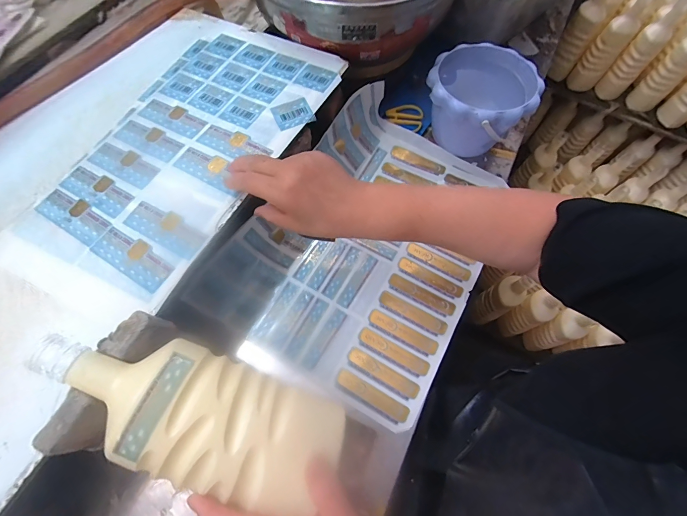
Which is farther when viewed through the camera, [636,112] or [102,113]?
[636,112]

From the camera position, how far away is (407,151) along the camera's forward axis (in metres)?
0.552

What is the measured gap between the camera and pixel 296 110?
16.32 inches

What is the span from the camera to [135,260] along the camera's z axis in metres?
0.339

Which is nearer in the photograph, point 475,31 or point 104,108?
point 104,108

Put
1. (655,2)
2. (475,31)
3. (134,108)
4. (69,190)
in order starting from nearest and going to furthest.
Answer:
1. (69,190)
2. (134,108)
3. (475,31)
4. (655,2)

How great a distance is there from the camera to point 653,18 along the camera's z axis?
2.955ft

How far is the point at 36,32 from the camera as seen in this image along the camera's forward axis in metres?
0.484

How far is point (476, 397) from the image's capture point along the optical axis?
0.383 metres

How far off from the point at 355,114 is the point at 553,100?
92.4 centimetres

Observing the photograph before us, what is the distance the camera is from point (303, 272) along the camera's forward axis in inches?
18.20

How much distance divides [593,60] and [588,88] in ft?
0.281

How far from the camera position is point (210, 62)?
46.0 centimetres

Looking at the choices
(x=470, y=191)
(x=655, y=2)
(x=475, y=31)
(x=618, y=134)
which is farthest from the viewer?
(x=618, y=134)

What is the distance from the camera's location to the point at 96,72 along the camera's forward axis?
0.467 meters

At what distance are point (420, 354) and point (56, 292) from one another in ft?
1.324

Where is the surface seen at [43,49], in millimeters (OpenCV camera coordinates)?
(-441, -306, 484)

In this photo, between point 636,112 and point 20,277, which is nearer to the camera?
point 20,277

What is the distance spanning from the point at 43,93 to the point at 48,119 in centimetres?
4.6

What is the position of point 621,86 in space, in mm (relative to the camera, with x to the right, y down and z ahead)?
(815, -504, 966)

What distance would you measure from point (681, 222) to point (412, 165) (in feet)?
1.140

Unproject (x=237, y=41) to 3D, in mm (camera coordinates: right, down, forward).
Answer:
(-154, -314, 478)
